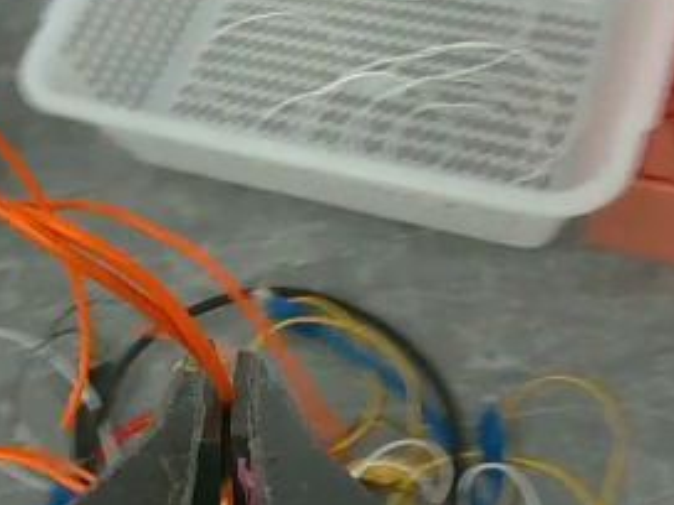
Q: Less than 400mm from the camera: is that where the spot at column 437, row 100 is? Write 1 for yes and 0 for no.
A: 0
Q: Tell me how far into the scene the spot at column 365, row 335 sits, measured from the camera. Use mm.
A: 550mm.
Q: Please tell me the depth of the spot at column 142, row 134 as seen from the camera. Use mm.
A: 527mm.
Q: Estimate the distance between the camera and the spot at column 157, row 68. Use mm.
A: 655mm.
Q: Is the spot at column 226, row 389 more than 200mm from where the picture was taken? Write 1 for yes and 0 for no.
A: 0
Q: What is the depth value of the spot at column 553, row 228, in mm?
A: 530mm.
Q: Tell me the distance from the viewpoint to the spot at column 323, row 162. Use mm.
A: 491mm.
